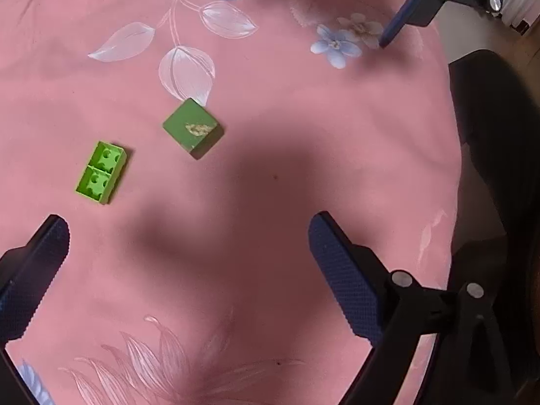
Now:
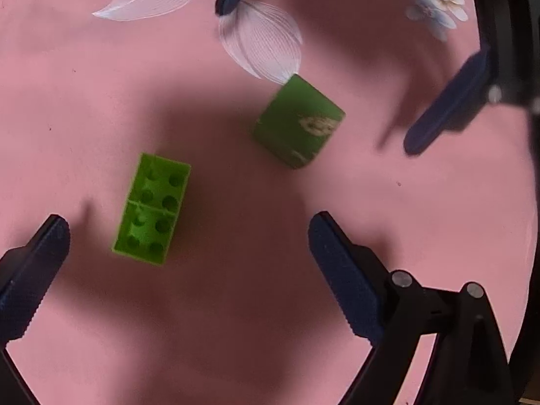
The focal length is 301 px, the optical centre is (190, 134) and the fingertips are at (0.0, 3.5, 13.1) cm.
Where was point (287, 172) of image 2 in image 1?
[191, 161]
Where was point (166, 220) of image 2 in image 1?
[108, 180]
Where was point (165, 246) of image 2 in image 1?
[104, 194]
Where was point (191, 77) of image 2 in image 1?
[138, 99]
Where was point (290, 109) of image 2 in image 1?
[181, 119]
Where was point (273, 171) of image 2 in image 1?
[182, 160]
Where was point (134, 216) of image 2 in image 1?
[92, 176]
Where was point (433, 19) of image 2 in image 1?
[336, 51]
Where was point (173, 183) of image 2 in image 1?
[115, 159]
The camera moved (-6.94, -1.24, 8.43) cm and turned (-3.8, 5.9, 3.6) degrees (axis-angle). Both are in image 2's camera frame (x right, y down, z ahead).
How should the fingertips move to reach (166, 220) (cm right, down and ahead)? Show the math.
In image 1: (108, 180)
Lens distortion: small
With the camera's turn undone = (108, 180) rotated by (3.8, -5.9, -3.6) degrees = (77, 167)
Disparity in x = 77 - 166 = -89 px
Pixels from centre = 77 - 190 = -113 px
Depth = (focal length * move right - pixels from centre * move ahead) / disparity = (301 * (-6.94) - (-113) * 8.43) / (-89) = (-2088.94 - (-952.59)) / (-89) = -1136.35 / (-89) = 12.8 cm
Right of the camera ≈ -1.1 cm
Down from the camera ≈ 3.8 cm
Offset = (right, down, depth) - fingertips = (-1.1, 3.8, 12.8) - (0.0, 3.5, 13.1) = (-1.1, 0.3, -0.3) cm
Between the fingers? yes
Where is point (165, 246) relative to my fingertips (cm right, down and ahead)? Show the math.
In image 1: (104, 194)
Lens distortion: small
With the camera's turn undone = (104, 194) rotated by (3.8, -5.9, -3.6) degrees = (74, 182)
Disparity in x = 74 - 165 = -91 px
Pixels from centre = 74 - 190 = -116 px
Depth = (focal length * move right - pixels from centre * move ahead) / disparity = (301 * (-6.94) - (-116) * 8.43) / (-91) = (-2088.94 - (-977.88)) / (-91) = -1111.06 / (-91) = 12.2 cm
Right of the camera ≈ -1.1 cm
Down from the camera ≈ 4.8 cm
Offset = (right, down, depth) - fingertips = (-1.1, 4.8, 12.2) - (0.0, 3.5, 13.1) = (-1.1, 1.3, -0.9) cm
Between the fingers? maybe
